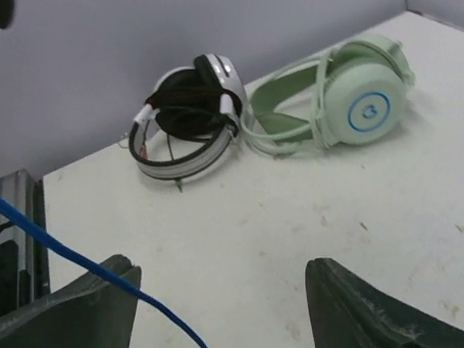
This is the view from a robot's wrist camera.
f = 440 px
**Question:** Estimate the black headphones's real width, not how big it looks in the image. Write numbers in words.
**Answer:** seven inches

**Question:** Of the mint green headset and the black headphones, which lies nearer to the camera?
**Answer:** the mint green headset

